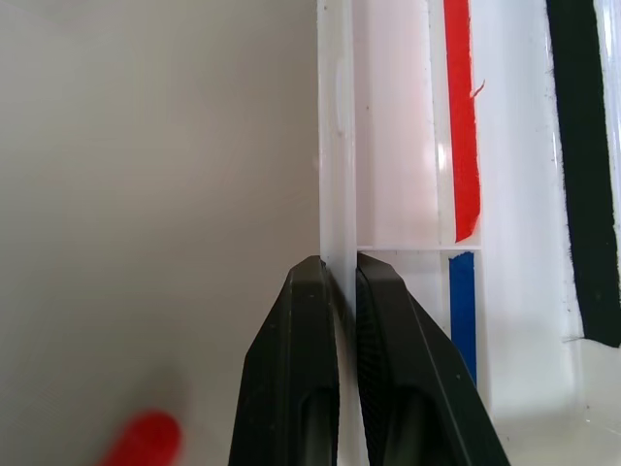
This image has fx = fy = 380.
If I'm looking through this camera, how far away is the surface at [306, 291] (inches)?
It's about 2.8 inches away.

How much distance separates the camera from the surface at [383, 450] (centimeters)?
I'd estimate 6.3 centimeters.

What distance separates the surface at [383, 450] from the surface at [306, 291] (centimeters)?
About 2.9 centimeters, straight-line.

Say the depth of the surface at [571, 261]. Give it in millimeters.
Around 131 millimeters.

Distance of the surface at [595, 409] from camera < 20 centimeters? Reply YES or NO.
YES

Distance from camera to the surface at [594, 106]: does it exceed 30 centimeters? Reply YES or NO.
NO

